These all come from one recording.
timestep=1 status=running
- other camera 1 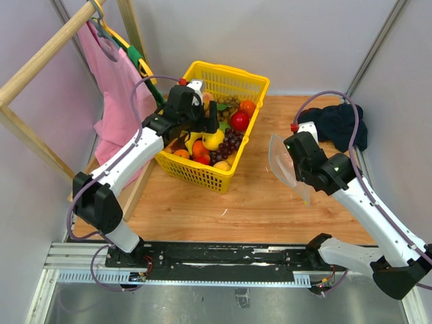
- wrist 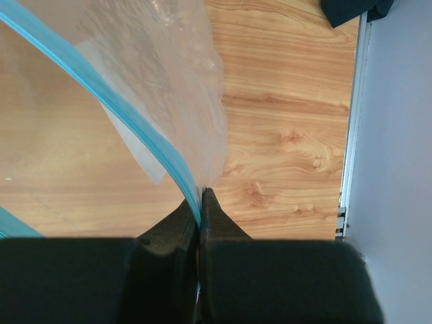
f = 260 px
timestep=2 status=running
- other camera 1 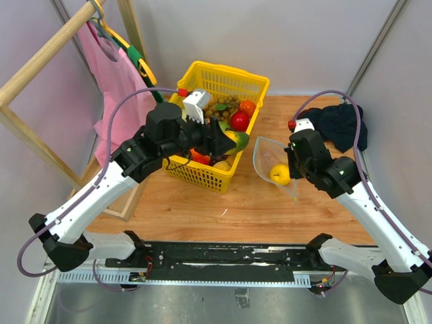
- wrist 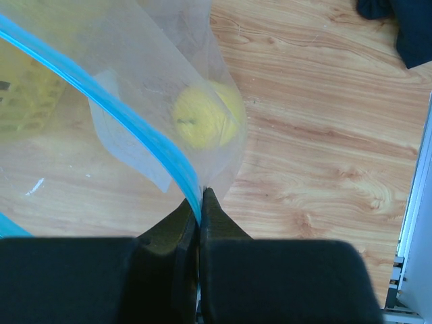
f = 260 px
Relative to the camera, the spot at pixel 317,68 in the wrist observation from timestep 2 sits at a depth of 38 centimeters.
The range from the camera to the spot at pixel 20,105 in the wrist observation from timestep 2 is 34 centimeters.
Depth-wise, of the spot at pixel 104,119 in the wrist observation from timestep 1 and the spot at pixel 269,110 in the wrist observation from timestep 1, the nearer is the spot at pixel 104,119 in the wrist observation from timestep 1.
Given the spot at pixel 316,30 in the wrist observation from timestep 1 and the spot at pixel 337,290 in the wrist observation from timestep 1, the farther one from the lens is the spot at pixel 316,30 in the wrist observation from timestep 1.
